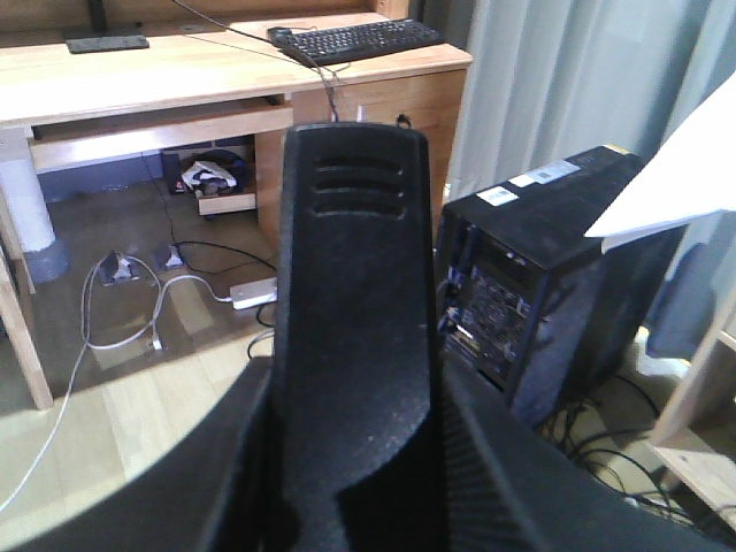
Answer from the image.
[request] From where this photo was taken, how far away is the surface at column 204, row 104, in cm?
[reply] About 118 cm
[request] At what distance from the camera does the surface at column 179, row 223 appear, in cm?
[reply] About 206 cm
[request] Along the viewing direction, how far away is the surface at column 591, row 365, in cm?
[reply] About 131 cm
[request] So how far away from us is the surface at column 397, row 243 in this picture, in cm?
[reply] About 12 cm
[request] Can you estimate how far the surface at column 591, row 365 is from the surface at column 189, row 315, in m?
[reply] About 1.10 m
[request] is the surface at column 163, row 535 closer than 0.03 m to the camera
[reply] No
